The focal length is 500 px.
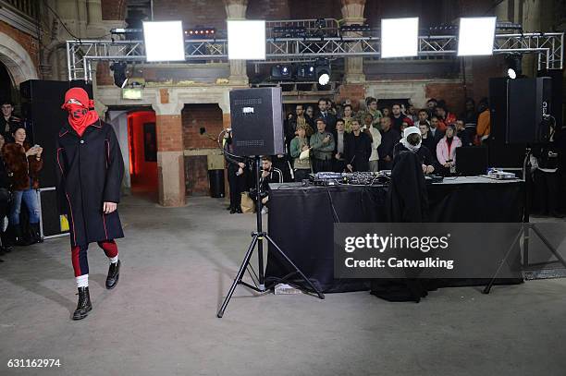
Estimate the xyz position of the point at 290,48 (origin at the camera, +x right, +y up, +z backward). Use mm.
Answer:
(185, 3279, -11852)

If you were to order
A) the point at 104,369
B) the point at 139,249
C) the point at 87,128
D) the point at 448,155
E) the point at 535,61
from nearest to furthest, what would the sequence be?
1. the point at 104,369
2. the point at 87,128
3. the point at 139,249
4. the point at 448,155
5. the point at 535,61

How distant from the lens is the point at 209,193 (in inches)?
509

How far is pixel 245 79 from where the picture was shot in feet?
37.1

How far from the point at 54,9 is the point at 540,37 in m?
9.48

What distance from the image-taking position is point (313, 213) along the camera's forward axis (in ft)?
15.8

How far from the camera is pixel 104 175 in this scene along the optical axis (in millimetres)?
4289

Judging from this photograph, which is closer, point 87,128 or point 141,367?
point 141,367

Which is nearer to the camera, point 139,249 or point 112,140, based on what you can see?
point 112,140

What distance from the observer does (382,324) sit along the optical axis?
395cm

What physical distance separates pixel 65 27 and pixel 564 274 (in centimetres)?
989

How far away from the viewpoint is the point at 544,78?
569 cm

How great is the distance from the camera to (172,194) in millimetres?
11281

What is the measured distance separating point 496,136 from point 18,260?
718 cm

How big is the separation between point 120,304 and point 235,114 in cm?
201

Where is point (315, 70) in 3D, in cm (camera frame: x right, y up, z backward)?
(64, 230, -988)

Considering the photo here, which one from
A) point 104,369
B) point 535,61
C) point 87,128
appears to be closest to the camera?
point 104,369

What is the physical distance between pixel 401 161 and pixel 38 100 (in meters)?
5.63

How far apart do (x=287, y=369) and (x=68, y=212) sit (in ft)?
7.46

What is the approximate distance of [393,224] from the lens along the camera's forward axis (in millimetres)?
4668

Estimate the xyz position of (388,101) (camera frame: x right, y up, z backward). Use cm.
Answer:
(267, 219, -1270)

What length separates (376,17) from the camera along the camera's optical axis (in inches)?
574

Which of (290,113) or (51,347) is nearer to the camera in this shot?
(51,347)
